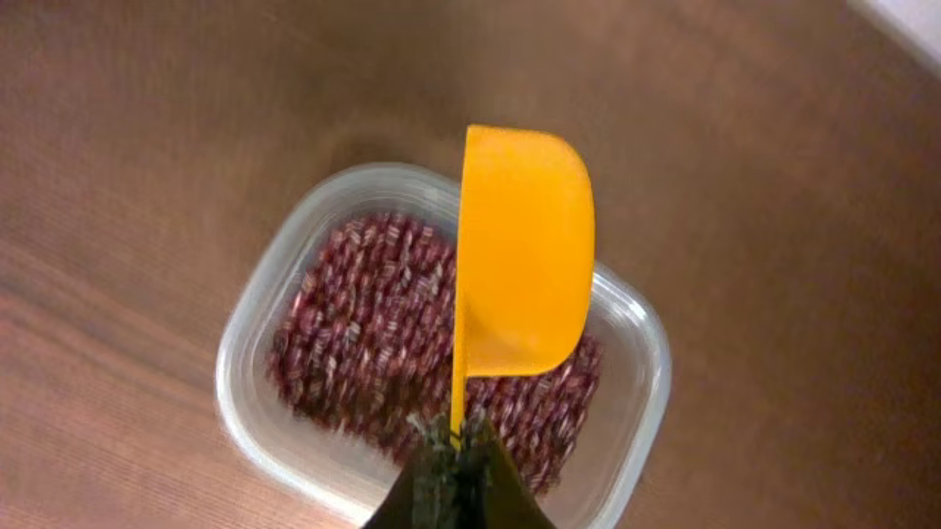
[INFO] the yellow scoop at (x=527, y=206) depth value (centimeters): 10.2
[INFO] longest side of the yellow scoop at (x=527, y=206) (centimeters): 5.6
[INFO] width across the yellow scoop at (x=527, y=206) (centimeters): 2.9
